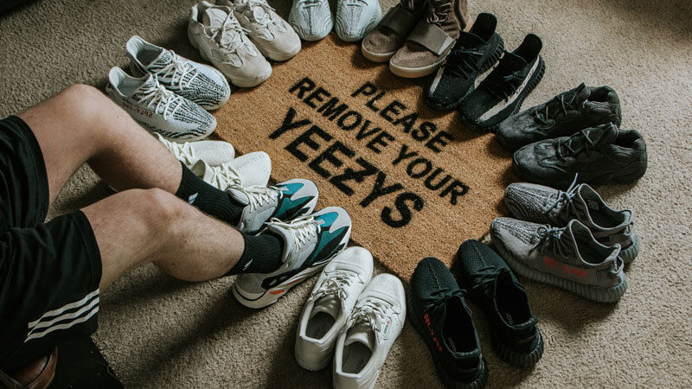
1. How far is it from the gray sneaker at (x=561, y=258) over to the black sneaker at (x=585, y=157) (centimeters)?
23.8
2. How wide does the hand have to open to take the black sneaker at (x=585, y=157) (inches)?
4.6
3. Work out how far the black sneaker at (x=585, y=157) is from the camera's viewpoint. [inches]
49.6
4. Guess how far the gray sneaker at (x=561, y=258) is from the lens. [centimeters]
116.8
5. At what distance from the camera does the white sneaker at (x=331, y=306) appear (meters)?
1.145
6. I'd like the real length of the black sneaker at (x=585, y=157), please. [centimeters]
28.3
